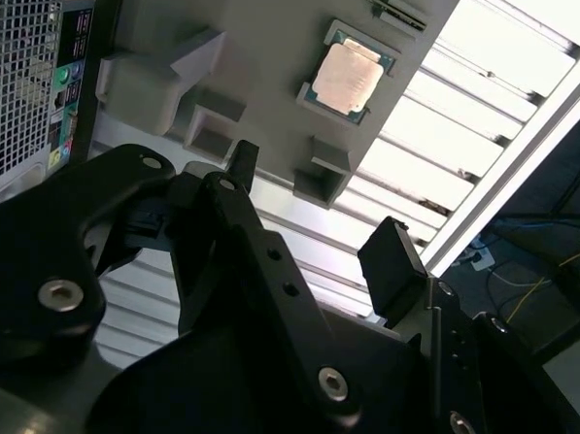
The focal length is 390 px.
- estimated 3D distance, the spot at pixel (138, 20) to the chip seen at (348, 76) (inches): 6.3
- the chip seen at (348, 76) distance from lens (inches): 11.0
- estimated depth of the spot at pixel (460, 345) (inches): 3.5
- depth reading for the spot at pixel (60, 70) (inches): 10.2
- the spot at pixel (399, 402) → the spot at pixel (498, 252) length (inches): 57.4
